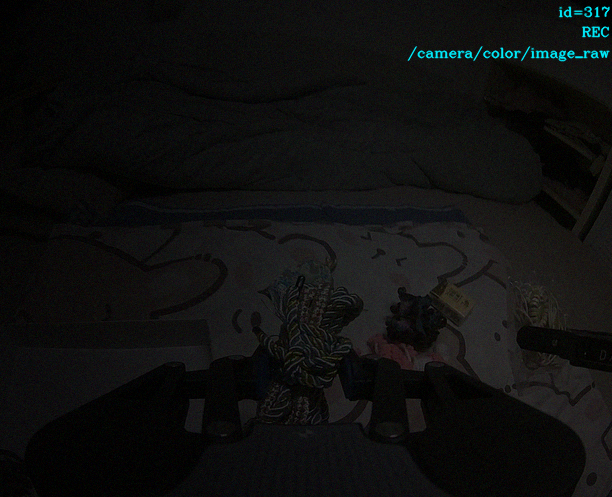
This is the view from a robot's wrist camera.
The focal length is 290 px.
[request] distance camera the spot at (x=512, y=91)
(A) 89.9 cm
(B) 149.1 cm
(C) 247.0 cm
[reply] A
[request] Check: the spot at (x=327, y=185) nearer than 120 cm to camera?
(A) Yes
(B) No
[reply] A
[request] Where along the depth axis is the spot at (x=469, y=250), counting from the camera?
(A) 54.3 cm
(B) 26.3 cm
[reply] A
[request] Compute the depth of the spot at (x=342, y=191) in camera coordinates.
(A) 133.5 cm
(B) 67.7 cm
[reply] B
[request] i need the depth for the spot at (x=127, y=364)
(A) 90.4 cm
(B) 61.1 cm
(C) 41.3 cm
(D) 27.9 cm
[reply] D
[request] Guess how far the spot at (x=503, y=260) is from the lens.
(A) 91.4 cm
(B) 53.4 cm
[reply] B
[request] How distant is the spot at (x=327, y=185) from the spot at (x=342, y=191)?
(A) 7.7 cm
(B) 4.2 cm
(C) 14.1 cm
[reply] B
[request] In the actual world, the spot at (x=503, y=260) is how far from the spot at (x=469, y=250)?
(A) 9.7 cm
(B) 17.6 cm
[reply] A
